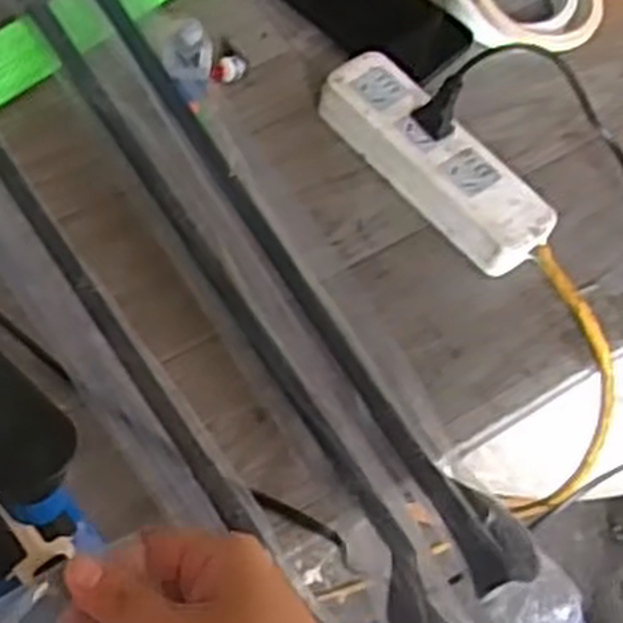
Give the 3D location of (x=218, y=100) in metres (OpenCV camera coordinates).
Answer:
(-0.062, -0.135, 0.660)

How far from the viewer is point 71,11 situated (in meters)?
0.66

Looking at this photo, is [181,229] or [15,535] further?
[181,229]

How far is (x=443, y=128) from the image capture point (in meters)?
0.66

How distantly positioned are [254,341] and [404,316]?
101 mm

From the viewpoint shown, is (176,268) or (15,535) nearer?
(15,535)

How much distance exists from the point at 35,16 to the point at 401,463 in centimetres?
36.9

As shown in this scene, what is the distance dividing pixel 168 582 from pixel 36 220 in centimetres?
28.6

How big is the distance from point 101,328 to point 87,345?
0.01m

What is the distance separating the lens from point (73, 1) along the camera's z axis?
2.166ft

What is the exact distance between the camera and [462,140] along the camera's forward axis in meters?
0.67

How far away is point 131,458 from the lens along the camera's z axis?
52.3 cm

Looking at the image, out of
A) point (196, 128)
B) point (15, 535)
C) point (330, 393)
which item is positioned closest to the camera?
point (15, 535)

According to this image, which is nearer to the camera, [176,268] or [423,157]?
[176,268]

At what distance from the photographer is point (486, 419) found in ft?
1.97

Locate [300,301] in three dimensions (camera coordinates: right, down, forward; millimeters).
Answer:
(-8, -5, 597)

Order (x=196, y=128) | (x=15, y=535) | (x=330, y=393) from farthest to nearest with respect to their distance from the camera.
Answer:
(x=196, y=128) > (x=330, y=393) > (x=15, y=535)

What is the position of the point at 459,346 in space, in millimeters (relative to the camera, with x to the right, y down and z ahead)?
(88, 23, 628)

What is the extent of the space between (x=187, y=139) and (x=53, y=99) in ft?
0.30

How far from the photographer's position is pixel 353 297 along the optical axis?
0.61 m

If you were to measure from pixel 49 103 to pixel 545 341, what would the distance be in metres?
0.34

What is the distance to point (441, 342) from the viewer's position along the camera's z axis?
24.66 inches

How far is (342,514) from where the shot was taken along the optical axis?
1.788 ft
